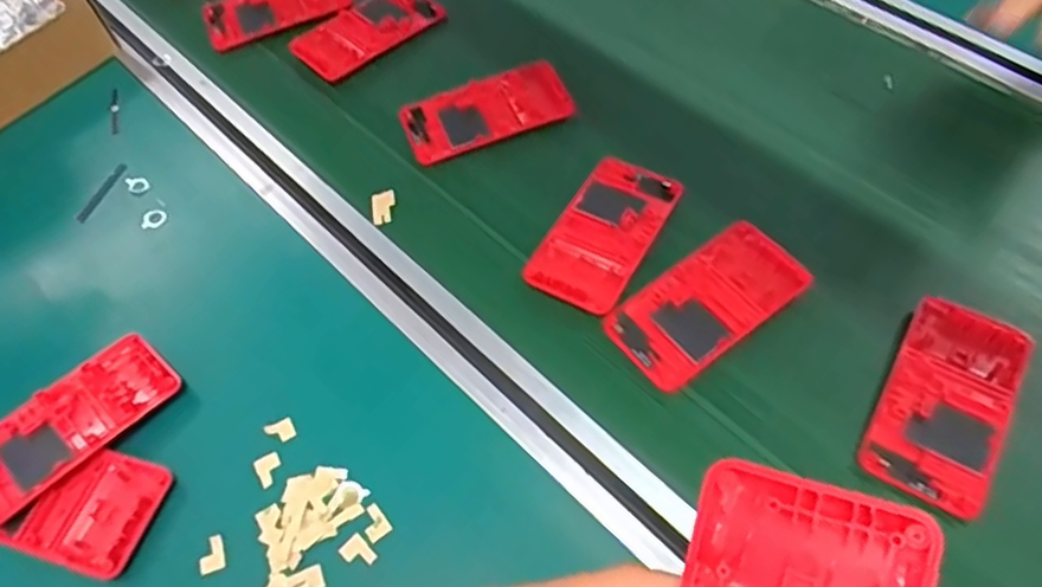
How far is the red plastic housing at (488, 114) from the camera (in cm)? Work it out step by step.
Edge pixels: (406, 137), (564, 83)
Physical span ≈ 12.5 cm
Span in pixels = √((564 - 406)² + (137 - 83)²) = 167 px
Focal length ≈ 750 px
Distance from the camera = focal length × physical span / span in pixels = 750 × 12.5 / 167 = 56.1 cm
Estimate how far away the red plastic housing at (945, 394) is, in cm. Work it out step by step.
Edge pixels: (986, 316), (913, 496)
Physical span ≈ 10.8 cm
Span in pixels = √((986 - 913)² + (496 - 316)²) = 194 px
Distance from the camera = focal length × physical span / span in pixels = 750 × 10.8 / 194 = 41.8 cm
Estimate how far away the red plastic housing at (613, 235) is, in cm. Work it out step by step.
Edge pixels: (641, 167), (559, 300)
Physical span ≈ 10.2 cm
Span in pixels = √((641 - 559)² + (300 - 167)²) = 156 px
Distance from the camera = focal length × physical span / span in pixels = 750 × 10.2 / 156 = 49.0 cm
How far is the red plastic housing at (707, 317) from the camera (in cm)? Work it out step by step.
Edge pixels: (632, 361), (780, 245)
Physical span ≈ 11.6 cm
Span in pixels = √((780 - 632)² + (361 - 245)²) = 188 px
Distance from the camera = focal length × physical span / span in pixels = 750 × 11.6 / 188 = 46.3 cm
